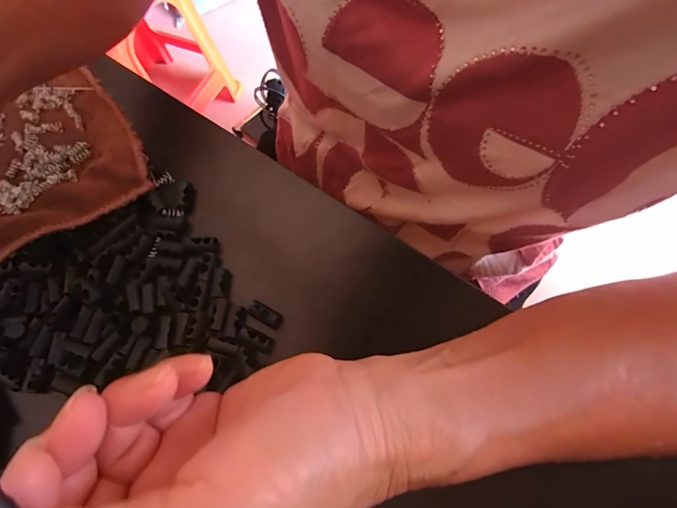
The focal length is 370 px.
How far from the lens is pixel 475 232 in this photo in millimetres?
292

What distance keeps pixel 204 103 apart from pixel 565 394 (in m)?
1.19

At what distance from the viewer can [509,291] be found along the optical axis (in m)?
0.40

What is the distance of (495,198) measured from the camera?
241mm

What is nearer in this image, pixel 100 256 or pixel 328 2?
pixel 328 2

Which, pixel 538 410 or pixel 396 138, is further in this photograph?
pixel 396 138

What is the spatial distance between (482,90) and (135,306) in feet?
0.74

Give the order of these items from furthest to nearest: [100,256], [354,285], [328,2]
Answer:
1. [354,285]
2. [100,256]
3. [328,2]

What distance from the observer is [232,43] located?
1.22m

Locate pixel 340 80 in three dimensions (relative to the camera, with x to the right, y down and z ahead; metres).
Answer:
(0.001, -0.116, 0.238)

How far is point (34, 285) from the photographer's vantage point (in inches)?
8.56

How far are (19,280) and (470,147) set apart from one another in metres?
0.28

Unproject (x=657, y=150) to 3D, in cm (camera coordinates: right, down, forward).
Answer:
(15.0, -5.0, 17.7)

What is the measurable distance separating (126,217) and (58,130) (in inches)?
4.17

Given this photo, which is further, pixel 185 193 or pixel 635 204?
pixel 185 193

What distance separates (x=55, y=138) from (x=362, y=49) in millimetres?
236

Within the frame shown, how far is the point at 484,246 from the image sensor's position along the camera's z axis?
0.31 m

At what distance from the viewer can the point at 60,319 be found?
8.49 inches

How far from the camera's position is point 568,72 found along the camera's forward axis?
0.549 ft

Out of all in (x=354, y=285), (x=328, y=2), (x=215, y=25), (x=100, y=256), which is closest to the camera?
(x=328, y=2)

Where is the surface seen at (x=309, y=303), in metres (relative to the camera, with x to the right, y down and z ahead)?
(-0.034, 0.054, 0.426)

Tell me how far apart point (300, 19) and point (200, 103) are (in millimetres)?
993

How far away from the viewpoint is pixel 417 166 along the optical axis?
26.4 centimetres
